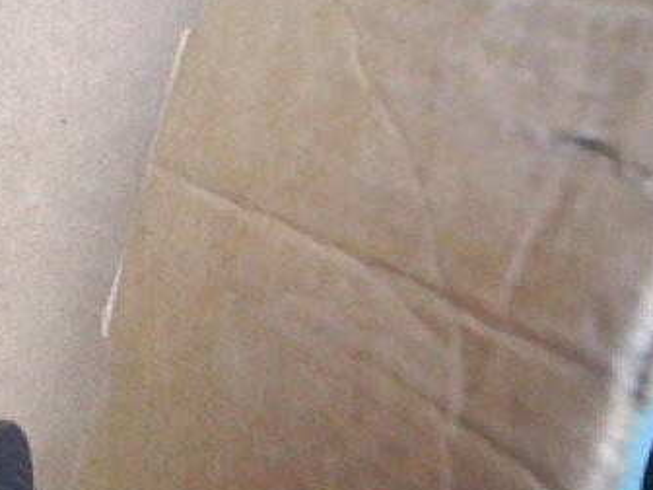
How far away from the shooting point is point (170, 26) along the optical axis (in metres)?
0.20

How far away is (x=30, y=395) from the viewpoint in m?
0.21

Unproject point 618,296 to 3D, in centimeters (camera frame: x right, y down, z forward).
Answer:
(2.9, 0.5, 9.7)

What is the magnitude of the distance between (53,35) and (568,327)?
0.14 meters

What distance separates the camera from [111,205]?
20.6cm

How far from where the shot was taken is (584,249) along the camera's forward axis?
0.330 ft

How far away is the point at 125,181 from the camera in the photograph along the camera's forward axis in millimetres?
205

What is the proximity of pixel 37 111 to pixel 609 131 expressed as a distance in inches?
5.47

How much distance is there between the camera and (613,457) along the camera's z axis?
97 millimetres

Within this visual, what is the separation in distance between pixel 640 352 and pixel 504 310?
0.055 feet

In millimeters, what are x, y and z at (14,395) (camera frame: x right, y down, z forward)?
(-69, 33, 214)

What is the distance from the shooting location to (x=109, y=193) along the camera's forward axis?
206mm

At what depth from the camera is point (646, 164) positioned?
0.10 m

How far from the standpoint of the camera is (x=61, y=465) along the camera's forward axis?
216 millimetres

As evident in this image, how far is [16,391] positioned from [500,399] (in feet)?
0.46

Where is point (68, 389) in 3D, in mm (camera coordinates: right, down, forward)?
(-57, 32, 213)

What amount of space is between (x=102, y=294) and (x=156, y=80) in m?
0.05

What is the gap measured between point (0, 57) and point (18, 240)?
0.04 metres
